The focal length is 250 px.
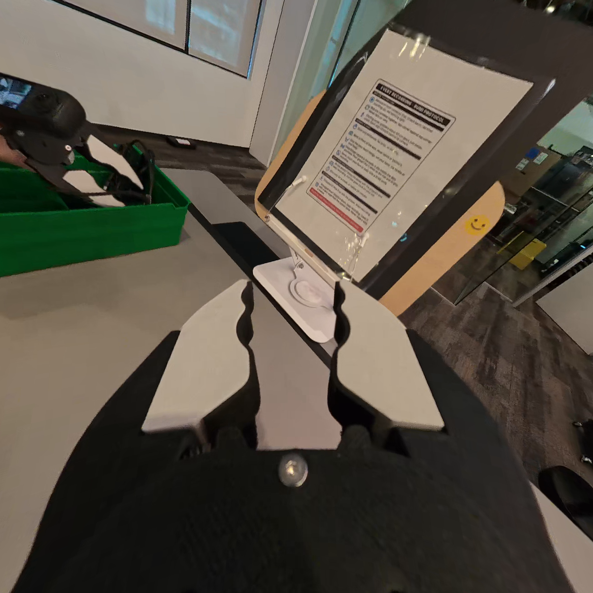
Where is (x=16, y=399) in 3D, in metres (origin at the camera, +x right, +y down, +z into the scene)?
(-0.292, 0.107, 0.259)

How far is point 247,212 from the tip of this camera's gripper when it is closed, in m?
0.630

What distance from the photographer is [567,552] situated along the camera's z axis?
0.373m

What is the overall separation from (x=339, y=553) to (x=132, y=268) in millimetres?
493

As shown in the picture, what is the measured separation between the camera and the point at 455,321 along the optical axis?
227.3 centimetres

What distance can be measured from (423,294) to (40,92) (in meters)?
2.625

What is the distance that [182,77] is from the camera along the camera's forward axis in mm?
2401

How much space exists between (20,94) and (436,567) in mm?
428

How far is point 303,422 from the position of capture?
357 mm

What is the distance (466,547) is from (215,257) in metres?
0.541

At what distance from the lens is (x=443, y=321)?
2178mm

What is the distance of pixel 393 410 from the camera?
65mm

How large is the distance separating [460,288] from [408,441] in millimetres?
3404

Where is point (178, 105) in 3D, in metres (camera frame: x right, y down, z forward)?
(-1.196, -1.946, 2.531)

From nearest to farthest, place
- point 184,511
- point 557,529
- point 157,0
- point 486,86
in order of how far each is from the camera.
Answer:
point 184,511, point 486,86, point 557,529, point 157,0

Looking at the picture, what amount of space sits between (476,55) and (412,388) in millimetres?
420

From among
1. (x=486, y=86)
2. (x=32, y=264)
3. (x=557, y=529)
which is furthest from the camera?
(x=557, y=529)

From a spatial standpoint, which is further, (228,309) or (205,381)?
(228,309)

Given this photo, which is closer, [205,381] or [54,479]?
[205,381]

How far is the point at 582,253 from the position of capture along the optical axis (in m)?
2.623

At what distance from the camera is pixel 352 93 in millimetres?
368

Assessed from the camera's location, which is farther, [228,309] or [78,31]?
[78,31]

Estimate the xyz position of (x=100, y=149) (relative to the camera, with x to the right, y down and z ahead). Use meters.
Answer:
(-0.277, -0.208, 0.352)

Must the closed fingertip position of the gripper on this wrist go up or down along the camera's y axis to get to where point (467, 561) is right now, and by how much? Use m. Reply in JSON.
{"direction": "down", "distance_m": 0.049}

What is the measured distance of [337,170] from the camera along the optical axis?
0.389m

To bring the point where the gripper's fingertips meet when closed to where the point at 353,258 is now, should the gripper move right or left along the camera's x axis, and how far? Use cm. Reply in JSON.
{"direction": "right", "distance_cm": 8.8}

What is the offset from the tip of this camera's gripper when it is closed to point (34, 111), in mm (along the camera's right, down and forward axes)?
(-249, -170, 93)
